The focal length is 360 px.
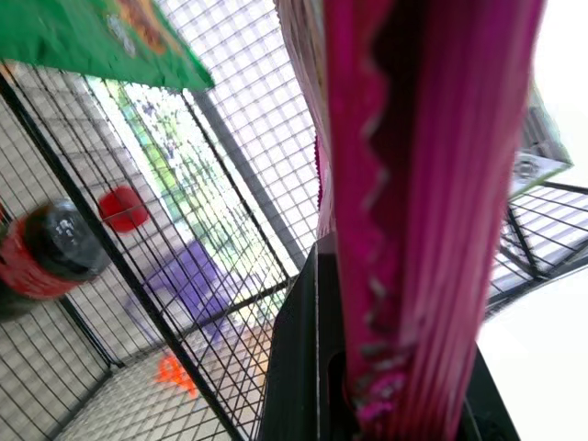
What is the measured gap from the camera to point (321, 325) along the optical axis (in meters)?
0.06

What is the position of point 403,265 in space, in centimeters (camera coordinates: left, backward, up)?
(-1.4, -4.4, -0.6)

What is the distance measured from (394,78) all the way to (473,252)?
0.02m

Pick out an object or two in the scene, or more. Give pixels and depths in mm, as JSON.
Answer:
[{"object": "bag", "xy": [422, 185], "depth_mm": 40}]

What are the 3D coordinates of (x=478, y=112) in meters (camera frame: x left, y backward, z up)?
(-0.020, -0.037, 0.011)

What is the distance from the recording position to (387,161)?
3.9 centimetres

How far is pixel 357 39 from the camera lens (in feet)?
0.12

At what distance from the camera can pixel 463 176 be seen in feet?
0.13

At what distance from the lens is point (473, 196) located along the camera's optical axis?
0.04m

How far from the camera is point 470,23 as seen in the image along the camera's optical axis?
1.32 inches

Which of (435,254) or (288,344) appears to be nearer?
(435,254)

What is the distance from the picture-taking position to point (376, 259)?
4.4cm

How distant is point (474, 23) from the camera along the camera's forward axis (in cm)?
3.3

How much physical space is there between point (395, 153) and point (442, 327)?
0.03 meters

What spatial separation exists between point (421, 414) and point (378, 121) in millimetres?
44

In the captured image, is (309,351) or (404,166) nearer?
(404,166)

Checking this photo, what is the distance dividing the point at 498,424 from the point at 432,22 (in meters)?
0.06
